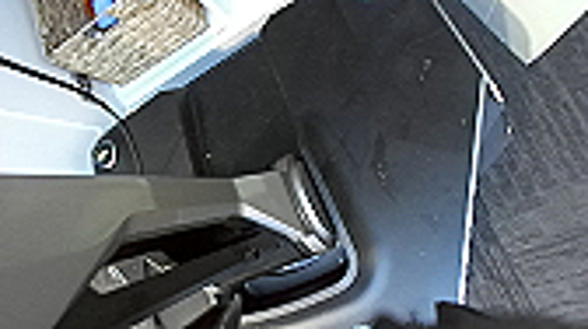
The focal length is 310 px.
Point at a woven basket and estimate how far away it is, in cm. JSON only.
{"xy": [110, 54], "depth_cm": 69.8}
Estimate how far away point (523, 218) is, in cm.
57.1
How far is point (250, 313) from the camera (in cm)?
40.4
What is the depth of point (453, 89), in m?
0.370
